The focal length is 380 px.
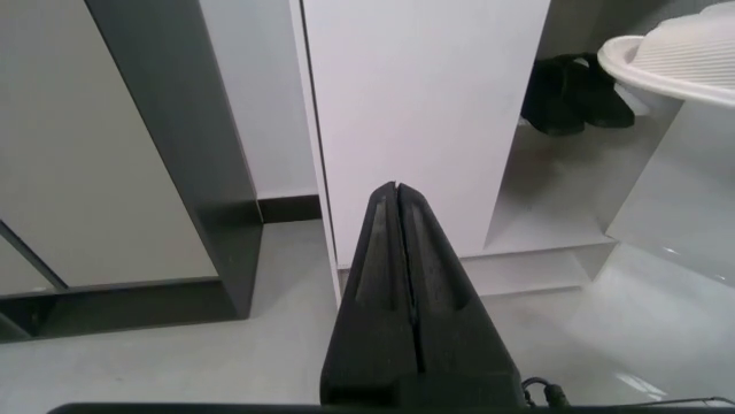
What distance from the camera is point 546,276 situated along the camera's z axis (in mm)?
784

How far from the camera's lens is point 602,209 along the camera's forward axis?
708 millimetres

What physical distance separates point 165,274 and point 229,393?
0.236m

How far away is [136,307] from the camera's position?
2.439ft

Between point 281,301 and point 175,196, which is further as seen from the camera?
point 281,301

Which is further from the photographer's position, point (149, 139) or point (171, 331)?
point (171, 331)

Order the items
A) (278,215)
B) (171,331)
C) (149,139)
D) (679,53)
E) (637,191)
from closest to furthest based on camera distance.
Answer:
(679,53)
(149,139)
(637,191)
(171,331)
(278,215)

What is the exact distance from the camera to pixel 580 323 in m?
0.737

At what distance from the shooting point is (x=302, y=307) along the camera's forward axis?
784 mm

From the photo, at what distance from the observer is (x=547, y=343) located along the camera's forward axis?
2.350 feet

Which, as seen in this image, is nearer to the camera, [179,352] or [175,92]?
[175,92]

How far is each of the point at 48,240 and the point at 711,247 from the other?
1.009m

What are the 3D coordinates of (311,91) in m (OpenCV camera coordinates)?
(-0.058, -0.135, 0.429)

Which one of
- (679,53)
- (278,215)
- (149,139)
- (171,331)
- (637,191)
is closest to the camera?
(679,53)

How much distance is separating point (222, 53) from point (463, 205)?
1.640 feet

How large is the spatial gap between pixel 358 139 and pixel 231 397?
500 mm

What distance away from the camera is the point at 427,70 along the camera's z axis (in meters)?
0.430

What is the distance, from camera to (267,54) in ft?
2.262

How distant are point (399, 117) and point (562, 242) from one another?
42.9 centimetres

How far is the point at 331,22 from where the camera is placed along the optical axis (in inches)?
15.05

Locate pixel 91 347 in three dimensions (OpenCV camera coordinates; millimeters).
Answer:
(-524, 263, 733)

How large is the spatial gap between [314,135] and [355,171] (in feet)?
0.264

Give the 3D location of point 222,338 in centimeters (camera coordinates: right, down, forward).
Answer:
(-27.4, 24.7, 73.7)
